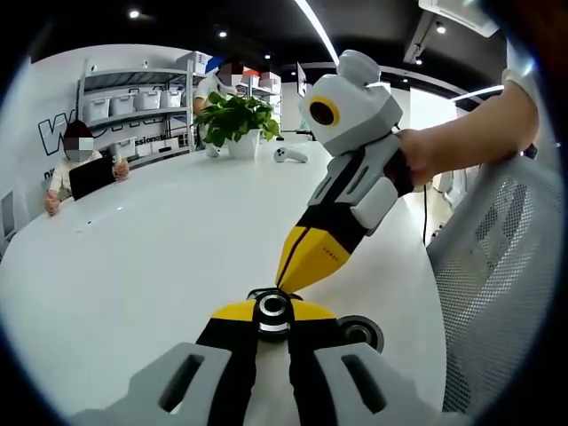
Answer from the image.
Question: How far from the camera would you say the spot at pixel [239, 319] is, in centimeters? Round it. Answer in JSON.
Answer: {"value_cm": 8}

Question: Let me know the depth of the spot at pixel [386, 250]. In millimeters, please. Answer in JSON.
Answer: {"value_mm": 208}

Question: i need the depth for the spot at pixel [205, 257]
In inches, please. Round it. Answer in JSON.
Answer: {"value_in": 8}

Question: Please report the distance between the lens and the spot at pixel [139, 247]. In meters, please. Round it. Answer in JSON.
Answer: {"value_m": 0.20}

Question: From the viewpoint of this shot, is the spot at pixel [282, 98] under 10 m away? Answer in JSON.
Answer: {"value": true}

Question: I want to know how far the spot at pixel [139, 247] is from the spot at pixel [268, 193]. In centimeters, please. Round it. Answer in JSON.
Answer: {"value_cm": 26}

